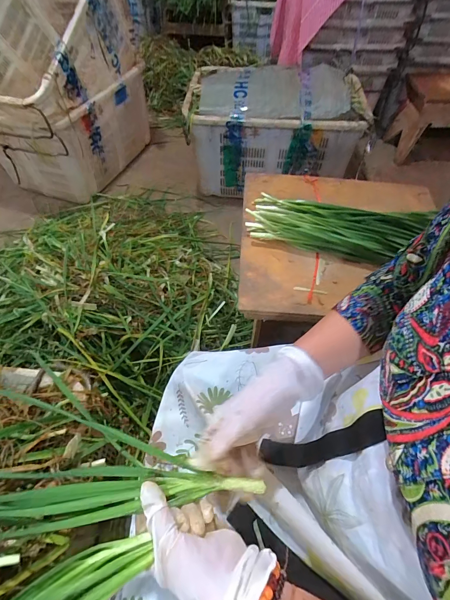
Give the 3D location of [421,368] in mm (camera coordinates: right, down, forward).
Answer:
(142, 49, 230)

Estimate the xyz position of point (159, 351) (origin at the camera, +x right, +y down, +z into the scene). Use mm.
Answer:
(-170, 134, 830)

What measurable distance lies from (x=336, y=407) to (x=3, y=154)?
1.403 meters

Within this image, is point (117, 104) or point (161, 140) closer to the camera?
point (117, 104)

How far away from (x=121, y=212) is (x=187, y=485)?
1.140 metres

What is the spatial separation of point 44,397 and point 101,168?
1031 millimetres

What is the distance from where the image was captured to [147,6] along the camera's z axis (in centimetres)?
154.3

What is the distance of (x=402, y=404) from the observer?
0.243 m

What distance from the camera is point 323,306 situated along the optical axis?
0.565 meters

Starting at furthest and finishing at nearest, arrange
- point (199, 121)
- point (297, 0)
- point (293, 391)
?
point (297, 0), point (199, 121), point (293, 391)

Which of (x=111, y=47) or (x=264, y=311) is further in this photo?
(x=111, y=47)

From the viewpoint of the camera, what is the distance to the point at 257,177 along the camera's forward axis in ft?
2.478

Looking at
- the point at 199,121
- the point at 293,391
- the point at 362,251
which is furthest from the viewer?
the point at 199,121

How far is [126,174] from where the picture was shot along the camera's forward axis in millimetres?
1374

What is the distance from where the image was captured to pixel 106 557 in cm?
28.1

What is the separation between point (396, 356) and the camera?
253mm

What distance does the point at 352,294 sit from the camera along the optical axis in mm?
386

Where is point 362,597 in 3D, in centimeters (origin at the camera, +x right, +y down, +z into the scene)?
(12.8, 27.7, 29.6)

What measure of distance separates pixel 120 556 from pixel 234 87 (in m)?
1.240

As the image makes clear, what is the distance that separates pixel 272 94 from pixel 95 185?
75.5 centimetres

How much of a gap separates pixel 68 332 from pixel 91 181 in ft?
2.420

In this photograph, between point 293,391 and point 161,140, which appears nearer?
point 293,391

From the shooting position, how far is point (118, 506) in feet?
0.983
